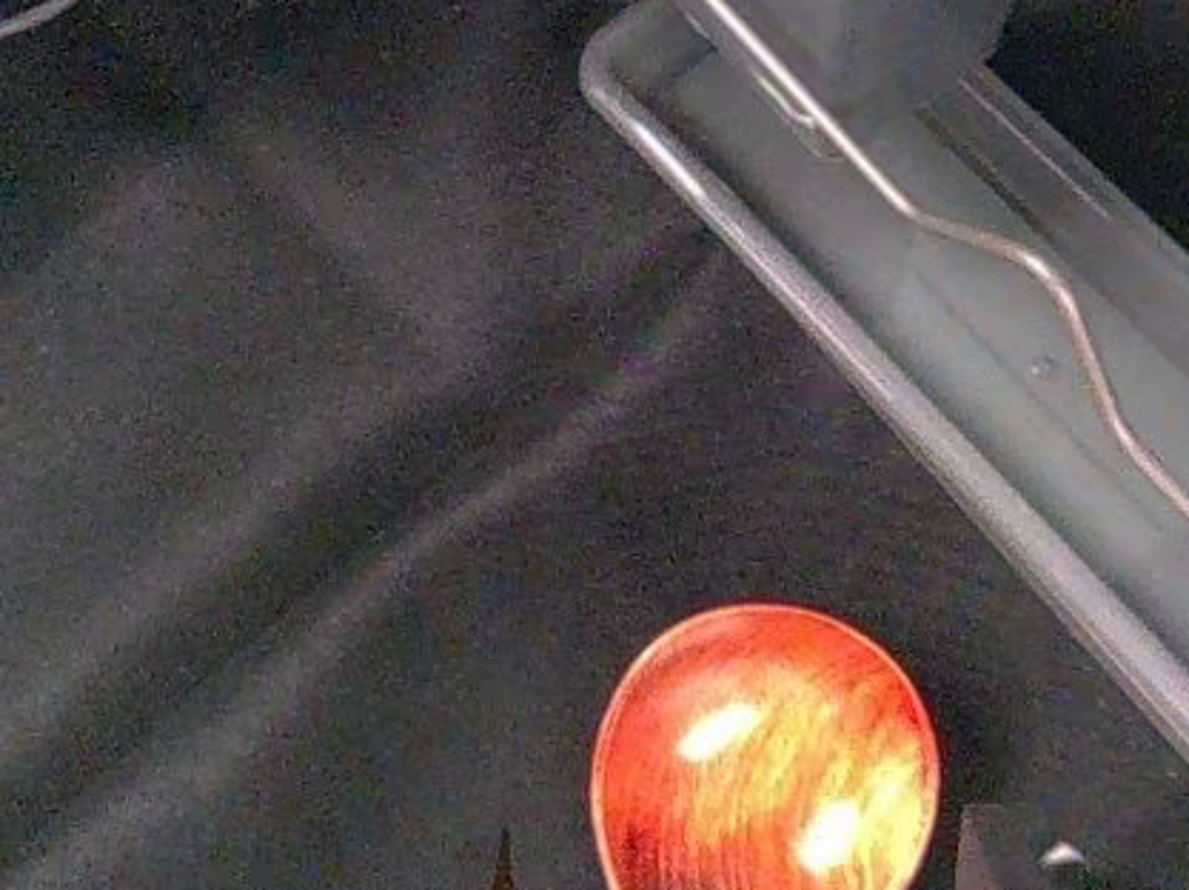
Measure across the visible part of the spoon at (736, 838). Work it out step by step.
Physical size ≈ 6.1 cm
Opposite edges: (602, 860), (934, 808)
Size in the image = √((934 − 602)² + (860 − 808)²) = 336 px
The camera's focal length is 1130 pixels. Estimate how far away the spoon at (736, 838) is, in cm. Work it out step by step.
Distance from the camera = focal length × physical size ÷ size in the image = 1130 × 6.1 ÷ 336 = 20.5 cm
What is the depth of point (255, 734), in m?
0.23
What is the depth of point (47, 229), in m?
0.26
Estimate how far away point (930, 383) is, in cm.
22.6
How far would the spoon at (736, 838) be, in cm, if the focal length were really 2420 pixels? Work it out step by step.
Distance from the camera = focal length × physical size ÷ size in the image = 2420 × 6.1 ÷ 336 = 43.9 cm
